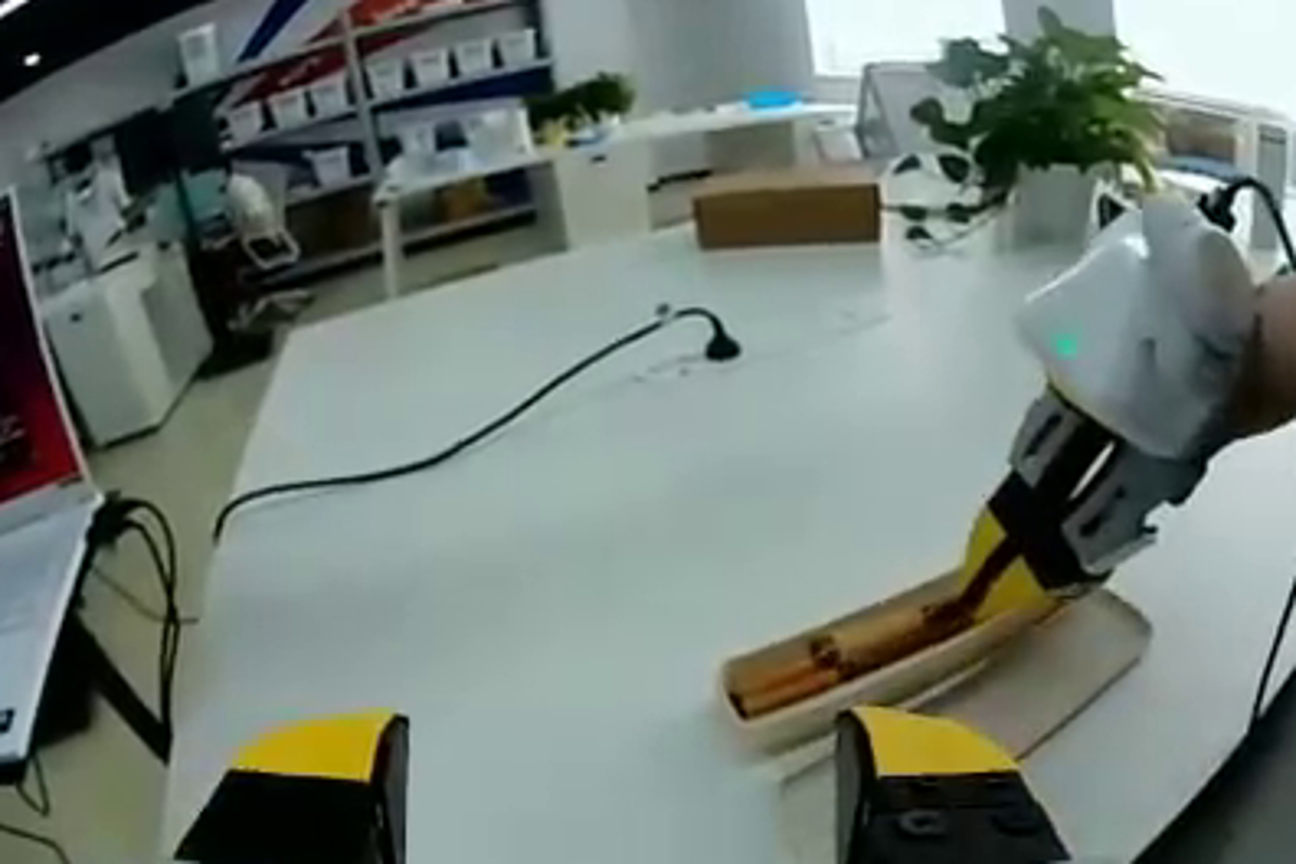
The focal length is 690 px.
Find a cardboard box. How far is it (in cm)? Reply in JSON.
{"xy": [826, 204], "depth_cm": 102.8}
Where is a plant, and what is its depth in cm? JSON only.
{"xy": [1052, 99], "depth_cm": 82.3}
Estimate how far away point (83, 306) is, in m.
2.641
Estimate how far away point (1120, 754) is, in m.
0.252
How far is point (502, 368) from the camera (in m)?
0.806
